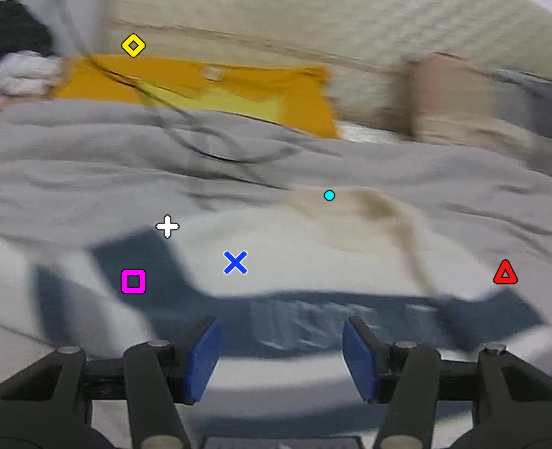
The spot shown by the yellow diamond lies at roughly 963 mm from the camera.
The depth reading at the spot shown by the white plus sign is 489 mm.
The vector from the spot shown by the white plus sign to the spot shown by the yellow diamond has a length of 722 mm.
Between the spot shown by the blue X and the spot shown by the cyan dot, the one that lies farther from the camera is the spot shown by the cyan dot.
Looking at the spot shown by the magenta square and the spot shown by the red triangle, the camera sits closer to the spot shown by the magenta square.
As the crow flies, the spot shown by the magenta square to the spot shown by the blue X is 127 mm.
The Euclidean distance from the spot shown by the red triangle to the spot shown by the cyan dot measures 323 mm.
